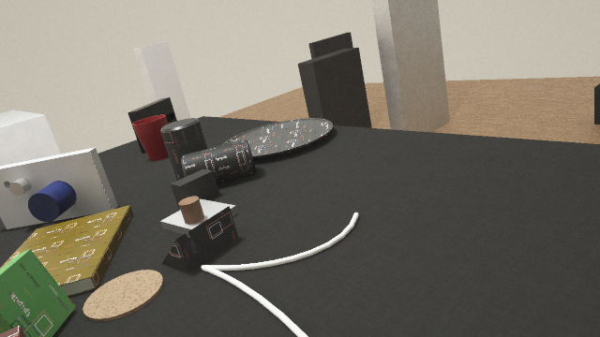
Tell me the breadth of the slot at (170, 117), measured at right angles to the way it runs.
Around 20 millimetres
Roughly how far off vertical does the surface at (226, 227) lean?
Around 0°
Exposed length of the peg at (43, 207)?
Around 54 millimetres
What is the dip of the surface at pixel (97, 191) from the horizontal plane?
Around 90°
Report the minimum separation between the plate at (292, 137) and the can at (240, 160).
Around 18 millimetres
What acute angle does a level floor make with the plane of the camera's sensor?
Around 71°
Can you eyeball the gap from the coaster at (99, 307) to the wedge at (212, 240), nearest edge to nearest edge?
Around 17 millimetres
